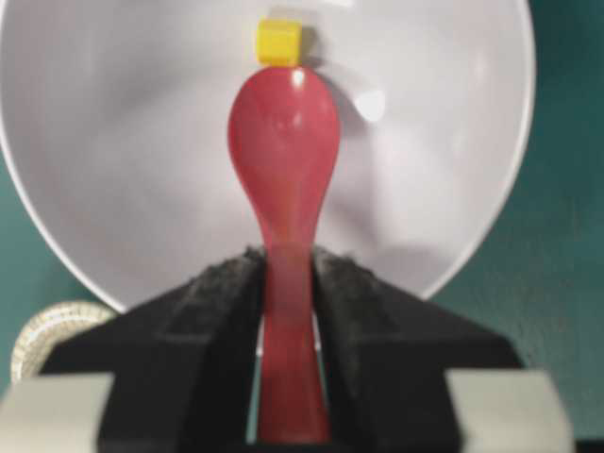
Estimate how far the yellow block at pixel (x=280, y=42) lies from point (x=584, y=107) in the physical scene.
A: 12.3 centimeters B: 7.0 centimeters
A

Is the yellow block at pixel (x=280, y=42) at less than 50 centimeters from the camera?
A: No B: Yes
B

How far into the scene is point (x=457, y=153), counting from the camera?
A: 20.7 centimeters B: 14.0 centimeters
A

